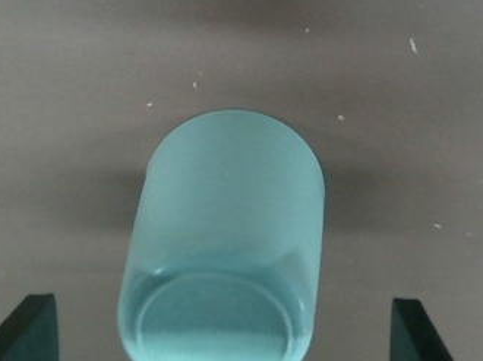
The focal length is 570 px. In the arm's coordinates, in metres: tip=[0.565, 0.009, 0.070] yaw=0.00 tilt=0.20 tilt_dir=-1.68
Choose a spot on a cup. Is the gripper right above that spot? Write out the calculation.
Cup: at (223, 250)
Spot straight below the gripper: (229, 311)
Offset right in the image ~ -0.001 m
Offset up in the image ~ 0.022 m
Image right, in the arm's axes = (cos(yaw), sin(yaw)) = (cos(0.00), sin(0.00)) = (1.000, 0.000)
Image up, in the arm's axes = (-sin(yaw), cos(yaw)) = (0.000, 1.000)
Move = offset right * image right + offset up * image up = -0.001 * (1.000, 0.000) + 0.022 * (0.000, 1.000) = (-0.001, 0.022) m
Goal = tip + move = (0.565, 0.009) + (-0.001, 0.022) = (0.564, 0.031) m
Distance to move = sqrt((-0.001)**2 + 0.022**2) = 0.022 m
Lined up (within 0.02 m)? 0.022 >= 0.02, so no
